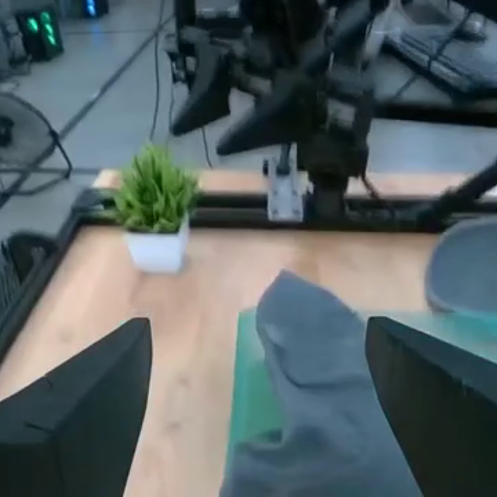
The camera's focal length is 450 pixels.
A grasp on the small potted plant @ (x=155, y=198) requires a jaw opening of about 8.7 centimeters.
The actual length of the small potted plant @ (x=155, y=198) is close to 15.6 centimeters.
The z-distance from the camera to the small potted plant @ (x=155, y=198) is 50.9 centimeters.
